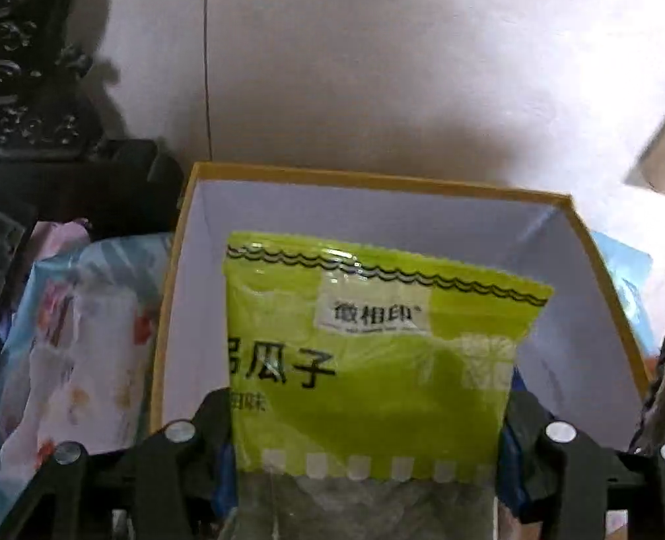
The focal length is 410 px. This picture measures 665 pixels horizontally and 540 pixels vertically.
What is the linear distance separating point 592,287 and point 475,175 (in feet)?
0.56

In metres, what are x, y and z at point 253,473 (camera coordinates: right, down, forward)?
(-0.019, 0.047, 0.085)

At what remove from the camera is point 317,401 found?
0.09 metres

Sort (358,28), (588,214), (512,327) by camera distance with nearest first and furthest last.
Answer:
(512,327) → (358,28) → (588,214)

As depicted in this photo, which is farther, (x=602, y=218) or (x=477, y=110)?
(x=602, y=218)

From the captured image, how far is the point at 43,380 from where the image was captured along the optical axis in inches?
8.21

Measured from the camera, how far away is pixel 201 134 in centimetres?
35.3

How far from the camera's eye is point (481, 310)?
8.6 cm

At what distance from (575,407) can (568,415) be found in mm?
14

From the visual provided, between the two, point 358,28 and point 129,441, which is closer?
point 129,441

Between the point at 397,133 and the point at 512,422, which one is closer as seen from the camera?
the point at 512,422

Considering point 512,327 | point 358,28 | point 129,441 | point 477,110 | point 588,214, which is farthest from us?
point 588,214

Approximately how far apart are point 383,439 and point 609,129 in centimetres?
41.4

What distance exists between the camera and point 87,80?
11.46 inches

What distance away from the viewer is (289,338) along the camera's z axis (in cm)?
8.6

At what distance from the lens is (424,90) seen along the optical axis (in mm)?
319

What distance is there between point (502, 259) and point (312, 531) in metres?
0.37

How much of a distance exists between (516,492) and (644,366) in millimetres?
250

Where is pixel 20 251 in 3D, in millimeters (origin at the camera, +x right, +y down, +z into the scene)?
(-277, -13, 282)

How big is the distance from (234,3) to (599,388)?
1.379 ft

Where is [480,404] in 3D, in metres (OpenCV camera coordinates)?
(0.033, 0.031, 0.086)

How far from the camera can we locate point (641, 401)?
0.736 ft

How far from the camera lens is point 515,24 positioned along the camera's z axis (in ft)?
0.85
